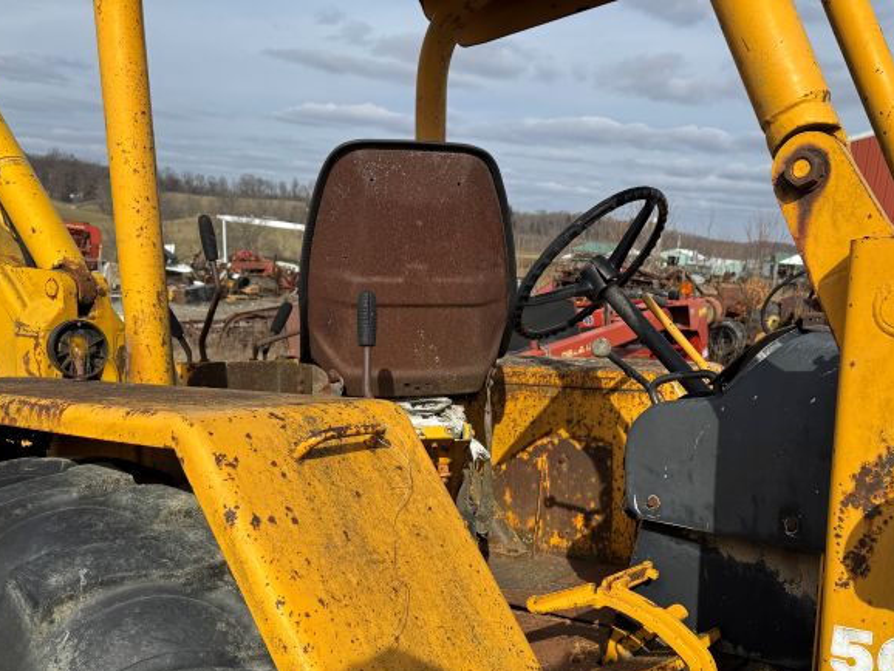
Along the camera's viewing axis, how much farther is the brown vinyl seat back at 409,266 than the spot at pixel 61,524? A rough figure will do.
=> About 0.9 m further away.
quick check: the spot at pixel 692,566 or the steering wheel at 614,258 closer to cam?
=> That would be the spot at pixel 692,566.
Please compute the straight-line distance between the spot at pixel 692,566 and the brown vinyl seat back at 409,266. A rough figure will do.
=> Approximately 0.9 m.
How far off is the control lever at 214,272 from the steering wheel at 614,258? A rough figure will do.
=> That's roughly 0.8 m.
camera to the control lever at 214,272 distance pls
A rough figure will do.
=> 2.5 m, roughly.
Say how far the spot at pixel 61,524 is from the spot at pixel 396,569. A rough figure will do.
=> Somewhere around 0.5 m.
camera to the spot at pixel 358,535 distance pls
A rough figure will do.
=> Estimated at 1.7 m.
depth of the spot at pixel 396,569
A rough figure will do.
=> Estimated at 1.7 m.
